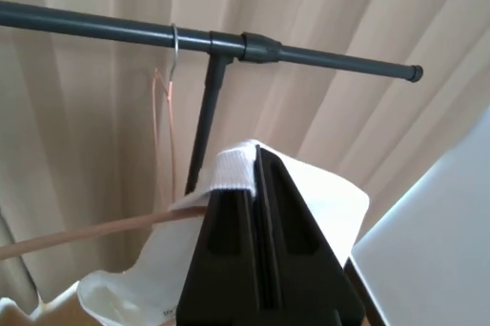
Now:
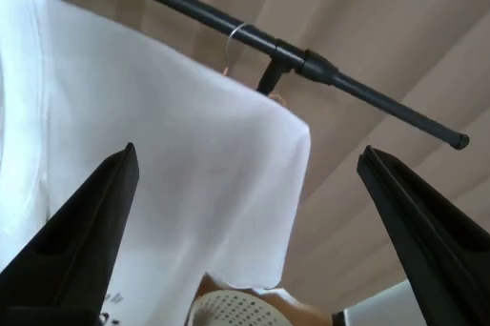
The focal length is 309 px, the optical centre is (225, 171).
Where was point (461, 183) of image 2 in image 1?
[414, 108]
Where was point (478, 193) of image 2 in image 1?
[431, 112]
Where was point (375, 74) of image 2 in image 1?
[307, 33]
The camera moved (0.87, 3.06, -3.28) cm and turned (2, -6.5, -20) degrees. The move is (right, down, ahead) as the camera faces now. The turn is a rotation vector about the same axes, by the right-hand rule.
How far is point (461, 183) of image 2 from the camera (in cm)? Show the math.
Match in image 1: (414, 108)
Lens distortion: too large to triangulate
Depth by eye ≈ 91.1 cm
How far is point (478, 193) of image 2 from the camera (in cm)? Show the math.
Match in image 1: (431, 112)
Lens distortion: too large to triangulate
Depth by eye ≈ 93.7 cm
